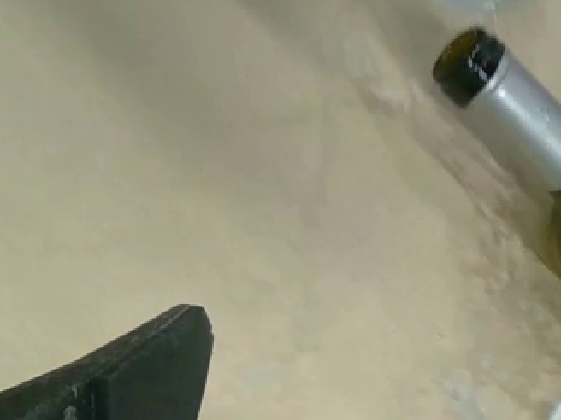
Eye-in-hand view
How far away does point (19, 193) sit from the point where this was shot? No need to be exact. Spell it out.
Ten inches.
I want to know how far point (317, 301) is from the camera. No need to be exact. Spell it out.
Eleven inches.
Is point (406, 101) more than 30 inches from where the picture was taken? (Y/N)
N.
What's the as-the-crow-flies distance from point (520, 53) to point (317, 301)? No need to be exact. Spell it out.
Six inches.
